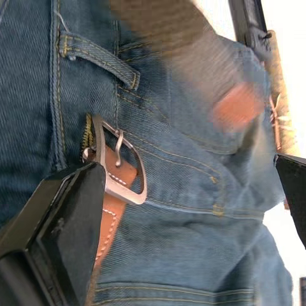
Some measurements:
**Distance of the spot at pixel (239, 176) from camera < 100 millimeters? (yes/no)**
No

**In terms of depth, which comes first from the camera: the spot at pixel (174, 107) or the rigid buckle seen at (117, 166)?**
The rigid buckle seen at (117, 166)

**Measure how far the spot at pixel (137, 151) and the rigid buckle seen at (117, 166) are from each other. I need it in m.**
0.034 meters

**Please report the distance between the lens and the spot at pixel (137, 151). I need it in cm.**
15.3 centimeters

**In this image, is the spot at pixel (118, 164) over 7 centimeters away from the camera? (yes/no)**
Yes

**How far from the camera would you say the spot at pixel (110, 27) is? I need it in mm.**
157 millimeters

